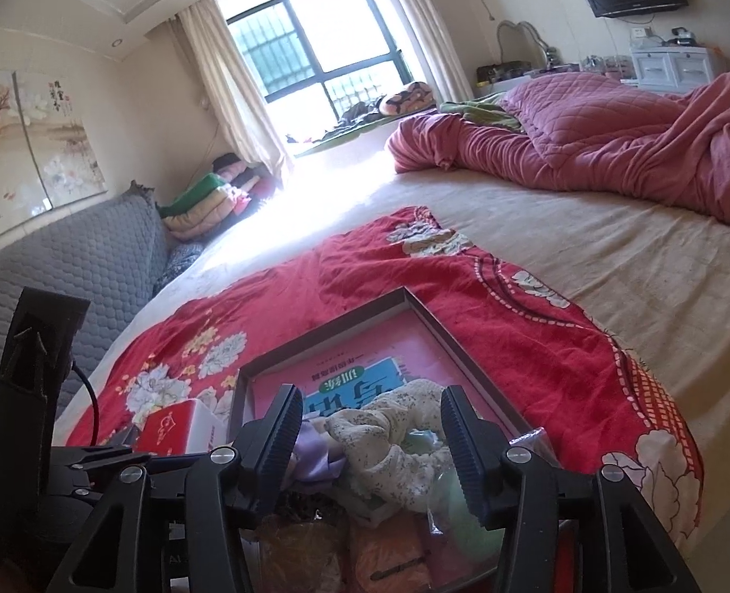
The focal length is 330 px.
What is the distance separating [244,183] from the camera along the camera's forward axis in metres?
2.270

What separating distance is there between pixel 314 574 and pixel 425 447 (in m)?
0.106

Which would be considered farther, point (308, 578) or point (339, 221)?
point (339, 221)

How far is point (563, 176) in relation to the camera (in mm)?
488

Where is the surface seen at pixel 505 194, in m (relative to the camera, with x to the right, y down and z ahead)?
(0.288, -0.214, 0.613)

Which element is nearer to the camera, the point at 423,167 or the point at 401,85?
the point at 423,167

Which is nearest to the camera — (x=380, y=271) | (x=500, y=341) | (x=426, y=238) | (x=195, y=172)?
(x=500, y=341)

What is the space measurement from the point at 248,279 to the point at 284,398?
2.180ft

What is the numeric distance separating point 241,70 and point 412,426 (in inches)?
117.44

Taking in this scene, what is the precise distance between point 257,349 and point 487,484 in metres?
0.437

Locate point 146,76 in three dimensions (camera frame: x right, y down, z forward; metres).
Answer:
(-2.076, -2.094, 2.042)

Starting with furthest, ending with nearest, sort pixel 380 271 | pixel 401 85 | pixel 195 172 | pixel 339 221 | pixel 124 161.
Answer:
1. pixel 401 85
2. pixel 195 172
3. pixel 124 161
4. pixel 339 221
5. pixel 380 271

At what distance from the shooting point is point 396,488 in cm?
15.2

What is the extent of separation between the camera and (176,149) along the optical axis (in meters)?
2.389

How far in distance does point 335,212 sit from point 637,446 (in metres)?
0.955

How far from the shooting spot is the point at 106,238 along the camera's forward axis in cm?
117.8

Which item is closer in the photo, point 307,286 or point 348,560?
point 348,560

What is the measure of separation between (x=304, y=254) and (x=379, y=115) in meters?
2.641

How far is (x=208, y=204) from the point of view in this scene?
70.90 inches

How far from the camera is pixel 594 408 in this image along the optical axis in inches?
6.97

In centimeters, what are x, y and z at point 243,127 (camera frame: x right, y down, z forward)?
(-101.7, -140.8, 234.2)

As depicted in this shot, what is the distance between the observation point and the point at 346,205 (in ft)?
3.339

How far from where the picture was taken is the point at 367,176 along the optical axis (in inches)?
52.90
